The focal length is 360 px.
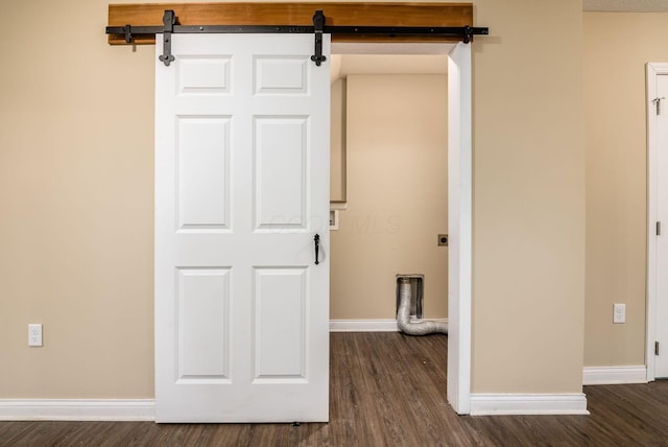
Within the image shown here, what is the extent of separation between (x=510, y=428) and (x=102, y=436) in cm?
210

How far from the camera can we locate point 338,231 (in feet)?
11.9

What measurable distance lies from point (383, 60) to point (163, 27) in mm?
1981

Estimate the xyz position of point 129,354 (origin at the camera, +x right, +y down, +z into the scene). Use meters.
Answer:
(-1.13, 0.72, 1.98)

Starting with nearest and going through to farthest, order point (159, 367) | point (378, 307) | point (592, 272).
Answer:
1. point (159, 367)
2. point (592, 272)
3. point (378, 307)

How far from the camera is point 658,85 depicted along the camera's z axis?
2428mm

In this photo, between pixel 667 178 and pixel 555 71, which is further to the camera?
pixel 667 178

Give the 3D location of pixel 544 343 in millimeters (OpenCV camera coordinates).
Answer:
(1186, 674, 2027)

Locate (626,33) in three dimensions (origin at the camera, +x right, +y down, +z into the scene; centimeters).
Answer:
(197, -127, 242)

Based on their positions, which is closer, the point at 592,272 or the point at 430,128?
the point at 592,272

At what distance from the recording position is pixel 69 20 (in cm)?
196

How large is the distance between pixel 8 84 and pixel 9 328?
134cm

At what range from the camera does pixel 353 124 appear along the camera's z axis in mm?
3621

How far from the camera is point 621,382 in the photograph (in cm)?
241

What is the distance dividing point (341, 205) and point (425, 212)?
33.7 inches

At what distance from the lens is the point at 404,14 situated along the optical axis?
1994 mm

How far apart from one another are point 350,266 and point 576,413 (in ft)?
6.84

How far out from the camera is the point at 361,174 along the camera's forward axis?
3619mm

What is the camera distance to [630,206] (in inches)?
95.3

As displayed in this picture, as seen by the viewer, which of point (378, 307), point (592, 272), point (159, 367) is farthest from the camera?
point (378, 307)

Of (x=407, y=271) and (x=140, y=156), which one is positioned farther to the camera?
(x=407, y=271)

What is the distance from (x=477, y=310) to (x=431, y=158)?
6.64 ft

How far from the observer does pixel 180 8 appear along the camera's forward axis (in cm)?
195
